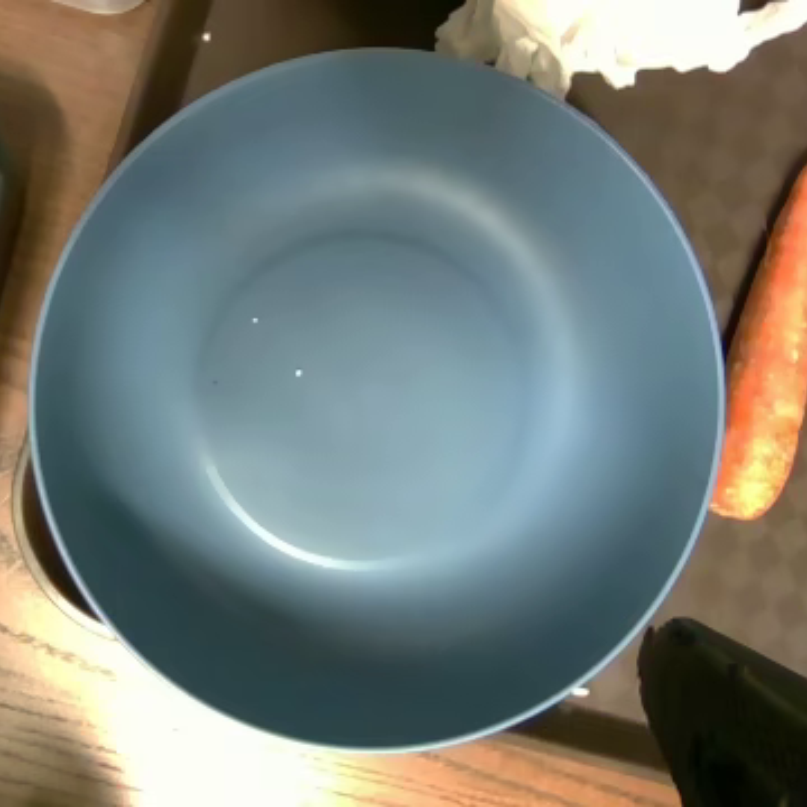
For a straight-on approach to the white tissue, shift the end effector 8.0 centimeters right and 7.5 centimeters up.
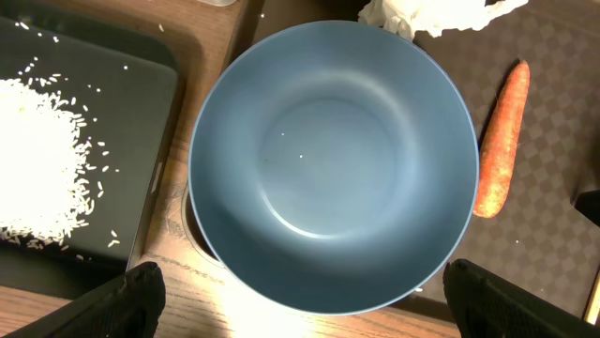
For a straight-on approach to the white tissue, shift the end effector 8.2 centimeters right and 7.5 centimeters up.
